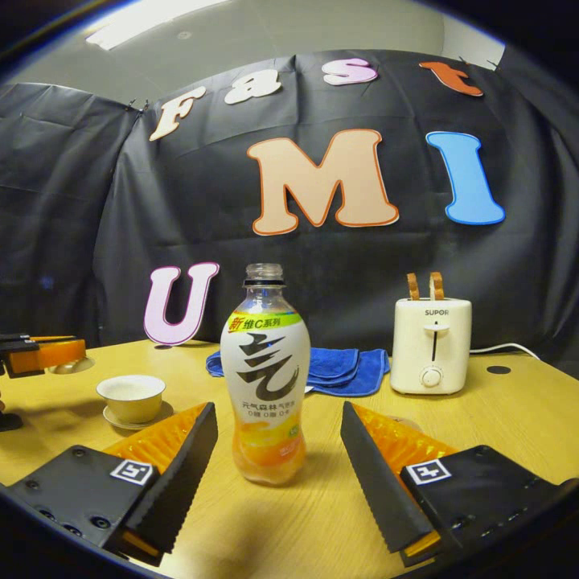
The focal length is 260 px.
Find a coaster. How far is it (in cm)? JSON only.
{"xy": [166, 407], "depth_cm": 34.1}
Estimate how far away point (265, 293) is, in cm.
20.2
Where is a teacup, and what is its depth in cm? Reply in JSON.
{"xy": [131, 392], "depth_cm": 30.6}
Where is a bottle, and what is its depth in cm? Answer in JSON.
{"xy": [263, 342], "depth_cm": 17.9}
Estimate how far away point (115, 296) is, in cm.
102.1
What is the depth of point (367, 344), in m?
0.741
